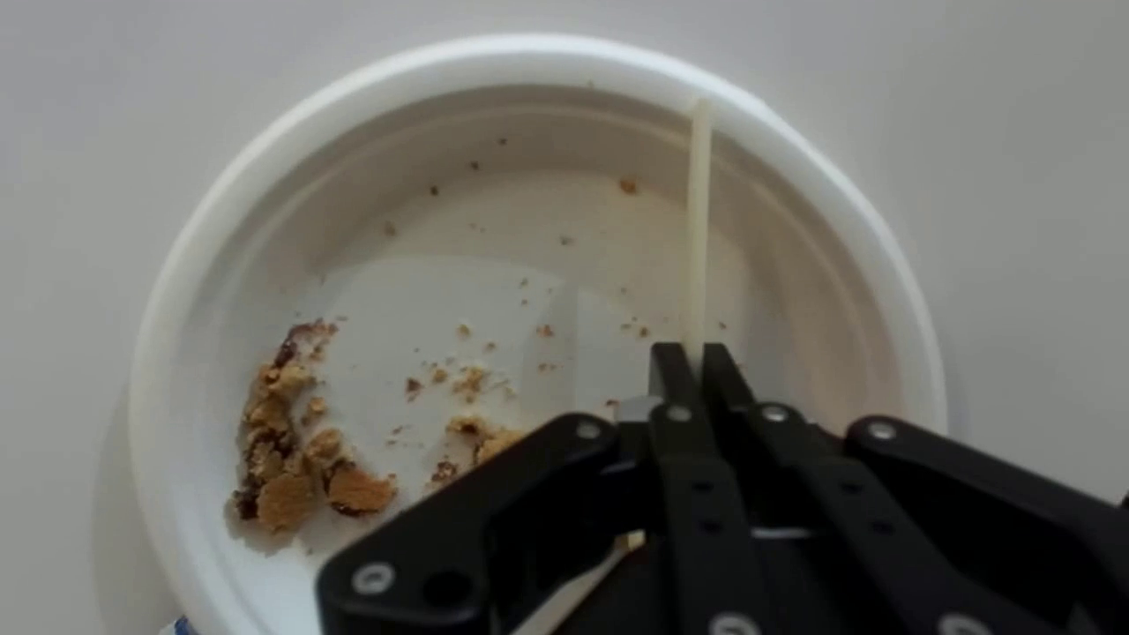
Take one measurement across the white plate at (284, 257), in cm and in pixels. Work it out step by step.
True size ≈ 20.1 cm
Edges: (130, 417), (851, 185)
Size in pixels = √((851 − 130)² + (417 − 185)²) = 757 px
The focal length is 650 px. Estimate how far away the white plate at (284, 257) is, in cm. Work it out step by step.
Depth = focal length × true size ÷ size in pixels = 650 × 20.1 ÷ 757 = 17.3 cm
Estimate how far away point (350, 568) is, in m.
0.086
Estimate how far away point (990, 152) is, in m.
0.179
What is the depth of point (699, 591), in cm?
7.4
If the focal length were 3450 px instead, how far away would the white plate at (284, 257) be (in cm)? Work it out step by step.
Depth = focal length × true size ÷ size in pixels = 3450 × 20.1 ÷ 757 = 91.6 cm
